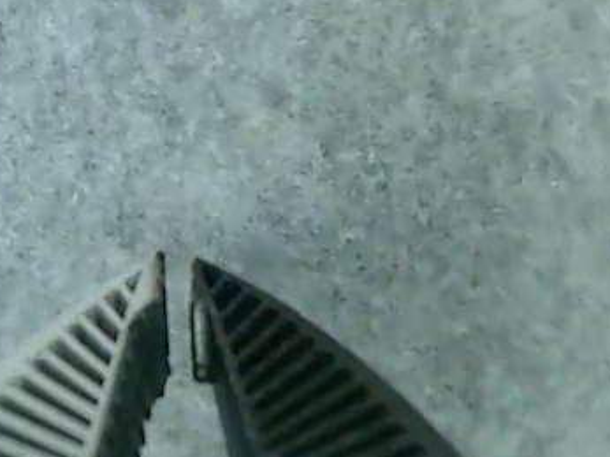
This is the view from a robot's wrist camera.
(1) Would you say point (53, 232) lies more than 0.3m from where the camera is? Write 1 for yes and 0 for no.
Solution: 0
(2) What's the range from the camera to point (315, 137)?
Solution: 0.187m
(3) What distance separates point (591, 43) from the camera?
Solution: 0.203m
(4) Distance from point (146, 104) to point (220, 180)?
Solution: 0.024m
(5) is point (435, 412) nearer to camera compared to point (146, 104)
Write 1 for yes and 0 for no.
Solution: 0
(6) Work out how far point (220, 180) is from the camera's viewpoint.
Solution: 0.183m
(7) what is distance between point (435, 412) and point (591, 43)
Solution: 0.101m
